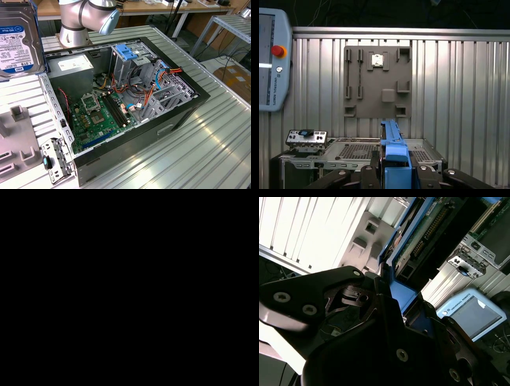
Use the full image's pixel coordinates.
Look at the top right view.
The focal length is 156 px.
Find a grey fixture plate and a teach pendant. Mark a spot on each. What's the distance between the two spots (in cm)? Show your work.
Grey fixture plate: at (376, 79), depth ≈ 46.7 cm
Teach pendant: at (271, 59), depth ≈ 44.2 cm
Difference across the image ≈ 30.8 cm
Depth difference = 46.7 − 44.2 = 2.5 cm
Total distance = √(difference across the image² + depth difference²) = √(30.8² + 2.5²) = 30.9 cm
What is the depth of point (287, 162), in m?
0.32
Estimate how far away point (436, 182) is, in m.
0.09
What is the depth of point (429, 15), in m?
1.29
